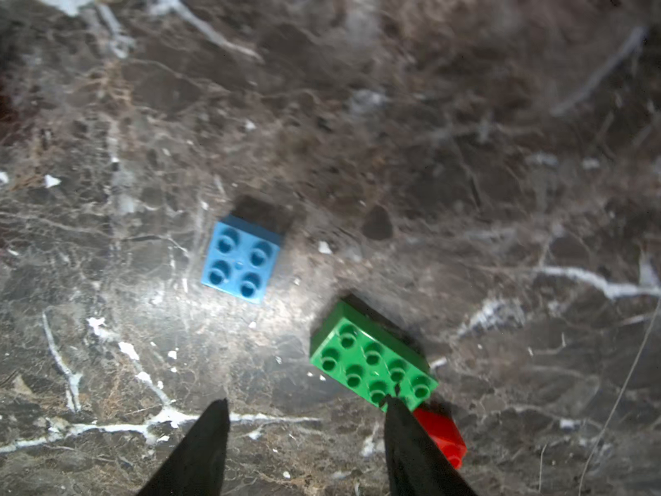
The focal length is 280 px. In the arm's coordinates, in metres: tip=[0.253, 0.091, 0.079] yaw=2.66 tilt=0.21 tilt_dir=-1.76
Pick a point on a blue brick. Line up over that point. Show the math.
Blue brick: pixel (241, 258)
Where the gripper would land: (311, 313)
Error right in the picture ~ -0.034 m
Error up in the picture ~ 0.037 m
Picture right, in the arm's axes = (cos(yaw), sin(yaw)) = (cos(2.66), sin(2.66)) = (-0.886, 0.463)
Picture up, in the arm's axes = (-sin(yaw), cos(yaw)) = (-0.463, -0.886)
Move = error right * picture right + error up * picture up = -0.034 * (-0.886, 0.463) + 0.037 * (-0.463, -0.886) = (0.013, -0.049) m
Target = tip + move = (0.253, 0.091) + (0.013, -0.049) = (0.266, 0.042) m
Distance to move = sqrt(0.013**2 + (-0.049)**2) = 0.051 m
Already lined up (within 0.02 m)? 0.051 >= 0.02, so no
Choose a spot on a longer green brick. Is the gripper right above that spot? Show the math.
Longer green brick: pixel (373, 365)
Where the gripper would land: (311, 313)
Error right in the picture ~ 0.034 m
Error up in the picture ~ -0.015 m
Picture right, in the arm's axes = (cos(yaw), sin(yaw)) = (cos(2.66), sin(2.66)) = (-0.886, 0.463)
Picture up, in the arm's axes = (-sin(yaw), cos(yaw)) = (-0.463, -0.886)
Move = error right * picture right + error up * picture up = 0.034 * (-0.886, 0.463) + (-0.015) * (-0.463, -0.886) = (-0.023, 0.029) m
Target = tip + move = (0.253, 0.091) + (-0.023, 0.029) = (0.230, 0.120) m
Distance to move = sqrt((-0.023)**2 + 0.029**2) = 0.037 m
Lined up (within 0.02 m)? 0.037 >= 0.02, so no
